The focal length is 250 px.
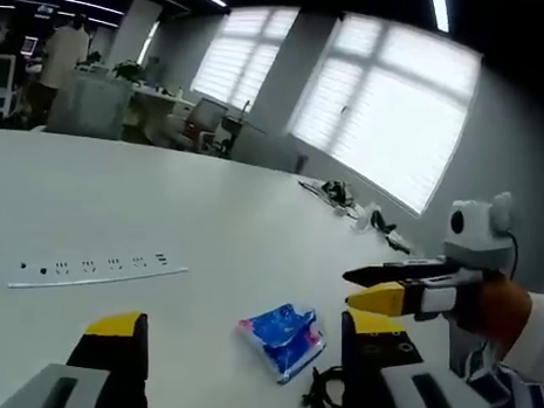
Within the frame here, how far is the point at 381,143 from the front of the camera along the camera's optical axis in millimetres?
2159

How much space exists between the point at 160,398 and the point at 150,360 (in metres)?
0.049

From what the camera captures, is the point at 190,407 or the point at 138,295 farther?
the point at 138,295

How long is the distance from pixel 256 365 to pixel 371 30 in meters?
3.061

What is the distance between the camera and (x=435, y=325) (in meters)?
0.600

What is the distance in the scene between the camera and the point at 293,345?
321 mm

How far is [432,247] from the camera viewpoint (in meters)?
1.839

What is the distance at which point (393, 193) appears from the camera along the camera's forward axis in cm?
209.7

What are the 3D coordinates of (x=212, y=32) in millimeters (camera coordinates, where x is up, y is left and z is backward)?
(3220, 1014, -3693)

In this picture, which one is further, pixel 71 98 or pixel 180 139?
pixel 180 139

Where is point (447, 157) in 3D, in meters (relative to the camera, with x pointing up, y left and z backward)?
(0.413, -1.582, -1.769)

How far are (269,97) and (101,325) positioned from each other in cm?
317.2

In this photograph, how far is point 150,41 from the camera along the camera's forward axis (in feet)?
14.939

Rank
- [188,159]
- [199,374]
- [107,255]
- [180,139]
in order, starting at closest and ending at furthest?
[199,374] < [107,255] < [188,159] < [180,139]

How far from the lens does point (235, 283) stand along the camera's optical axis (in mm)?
413

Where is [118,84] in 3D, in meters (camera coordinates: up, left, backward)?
(0.698, 0.858, -1.095)

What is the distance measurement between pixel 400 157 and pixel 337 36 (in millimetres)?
1608

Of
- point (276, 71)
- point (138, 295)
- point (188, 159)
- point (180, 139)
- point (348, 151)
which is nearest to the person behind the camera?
point (138, 295)

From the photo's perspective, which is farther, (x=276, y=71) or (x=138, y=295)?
(x=276, y=71)

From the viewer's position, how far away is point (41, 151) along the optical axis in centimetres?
42.2

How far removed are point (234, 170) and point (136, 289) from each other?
2.645 feet

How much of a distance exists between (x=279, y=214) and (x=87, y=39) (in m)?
2.359

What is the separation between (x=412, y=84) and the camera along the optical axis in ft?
6.312
